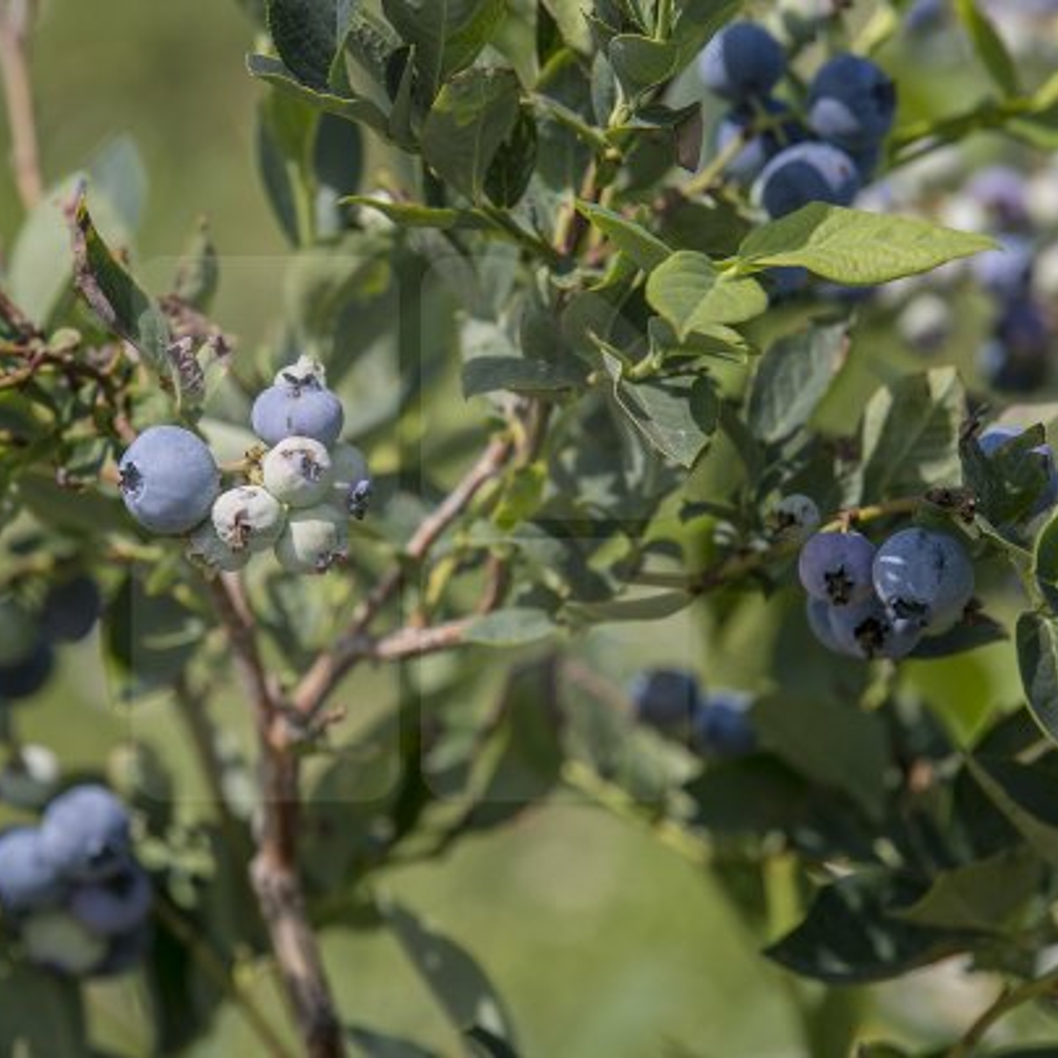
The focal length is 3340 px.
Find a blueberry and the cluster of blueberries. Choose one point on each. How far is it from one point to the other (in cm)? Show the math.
Blueberry: pixel (805, 178), depth ~ 47.6 cm
Cluster of blueberries: pixel (24, 873), depth ~ 54.7 cm
Offset in the image plane ~ 16.0 cm
Depth offset = 54.7 - 47.6 = 7.1 cm
Straight-line distance = sqrt(offset in the image plane**2 + depth offset**2) = sqrt(16.0**2 + 7.1**2) = 17.5 cm
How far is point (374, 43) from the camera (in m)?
0.44
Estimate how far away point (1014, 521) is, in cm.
44.5
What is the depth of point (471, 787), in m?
0.60
